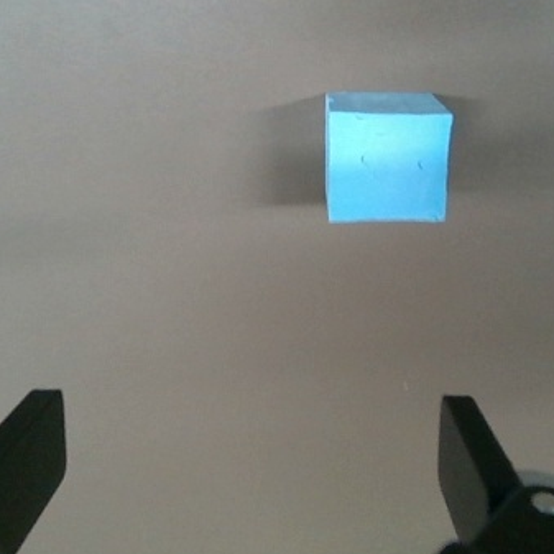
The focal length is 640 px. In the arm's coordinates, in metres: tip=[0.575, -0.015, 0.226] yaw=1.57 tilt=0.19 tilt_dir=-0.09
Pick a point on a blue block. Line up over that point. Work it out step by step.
Blue block: pixel (383, 138)
Going straight down, the gripper lands at: (281, 193)
Offset right in the picture ≈ 0.054 m
Offset up in the picture ≈ 0.043 m
Picture right, in the arm's axes = (cos(yaw), sin(yaw)) = (cos(1.57), sin(1.57)) = (0.001, 1.000)
Picture up, in the arm's axes = (-sin(yaw), cos(yaw)) = (-1.000, 0.001)
Move = offset right × picture right + offset up × picture up = 0.054 × (0.001, 1.000) + 0.043 × (-1.000, 0.001) = (-0.043, 0.054) m
Goal = tip + move = (0.575, -0.015) + (-0.043, 0.054) = (0.532, 0.039) m
Length of the move = √((-0.043)² + 0.054²) = 0.069 m
Lined up before moving (within 0.02 m)? 0.069 ≥ 0.02, so no
